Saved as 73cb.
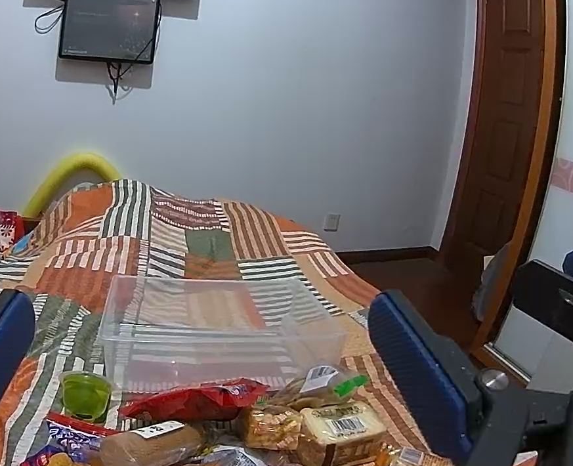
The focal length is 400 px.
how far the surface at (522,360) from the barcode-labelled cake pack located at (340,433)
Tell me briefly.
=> It comes to 134.6cm.
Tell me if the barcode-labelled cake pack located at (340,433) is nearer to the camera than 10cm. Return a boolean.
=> false
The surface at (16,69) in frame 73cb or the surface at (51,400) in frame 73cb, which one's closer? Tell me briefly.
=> The surface at (51,400) in frame 73cb, I think.
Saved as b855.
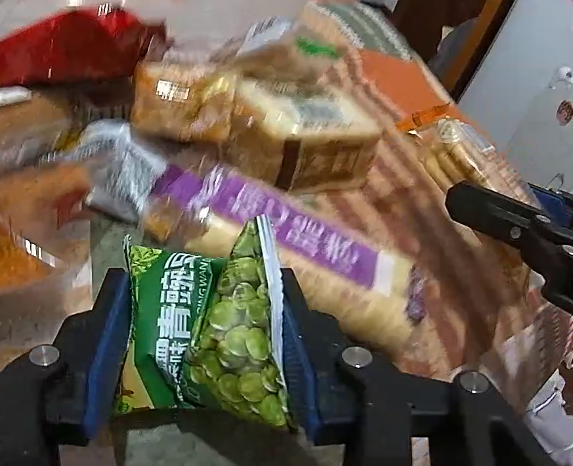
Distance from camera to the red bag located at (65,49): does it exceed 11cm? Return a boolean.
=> true
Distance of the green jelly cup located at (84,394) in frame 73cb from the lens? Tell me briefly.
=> Depth: 33.1cm.
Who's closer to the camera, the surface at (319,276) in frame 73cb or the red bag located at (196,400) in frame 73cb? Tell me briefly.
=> It's the red bag located at (196,400) in frame 73cb.
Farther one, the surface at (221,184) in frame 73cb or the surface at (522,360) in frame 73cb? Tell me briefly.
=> I'd go with the surface at (221,184) in frame 73cb.
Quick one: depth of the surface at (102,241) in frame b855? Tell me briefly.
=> That's 14.9cm.
